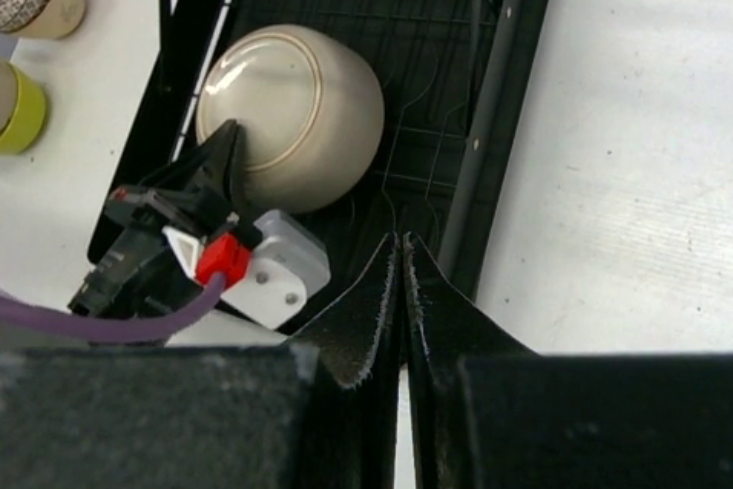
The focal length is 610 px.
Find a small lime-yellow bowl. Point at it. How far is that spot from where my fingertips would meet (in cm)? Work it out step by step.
Where the fingertips would meet: at (403, 232), depth ≈ 14.9 cm
Small lime-yellow bowl: at (23, 127), depth ≈ 65.8 cm
Ahead = object depth − fingertip depth = 65.8 − 14.9 = 50.9 cm
Right of the fingertips ≈ -42.4 cm
Down from the fingertips ≈ -5.3 cm
Distance = √(ahead² + right² + down²) = √(50.9² + (-42.4)² + (-5.3)²) = 66.5 cm
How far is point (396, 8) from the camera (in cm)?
51.7
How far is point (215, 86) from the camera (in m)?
0.446
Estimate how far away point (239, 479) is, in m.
0.030
